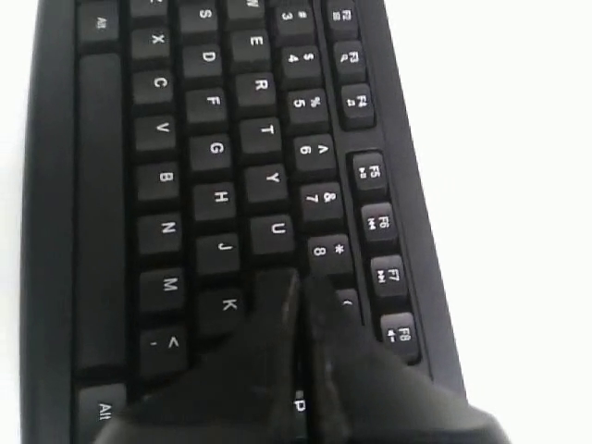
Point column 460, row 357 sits 0.152 metres from the camera.
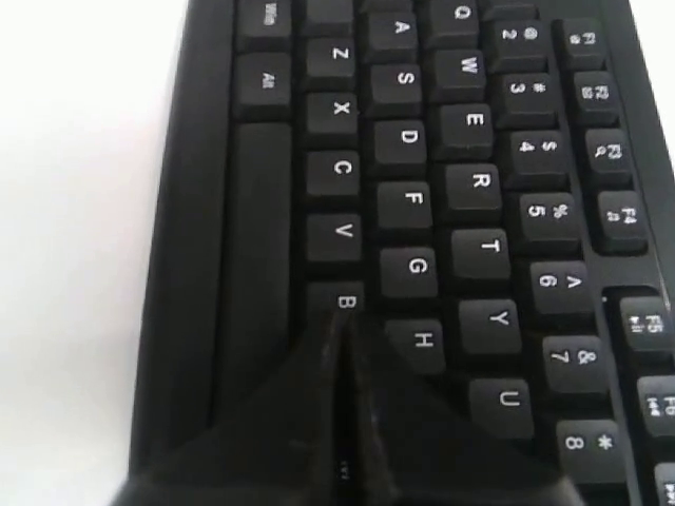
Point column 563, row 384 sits 0.123 metres from the camera.
